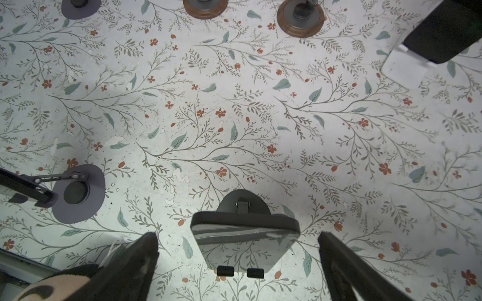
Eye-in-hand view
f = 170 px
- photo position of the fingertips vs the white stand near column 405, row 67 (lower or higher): lower
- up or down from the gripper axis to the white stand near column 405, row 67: up
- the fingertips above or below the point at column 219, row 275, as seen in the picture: above
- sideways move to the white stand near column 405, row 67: right by 0.302 m
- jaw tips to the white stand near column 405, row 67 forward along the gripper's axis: 0.264 m
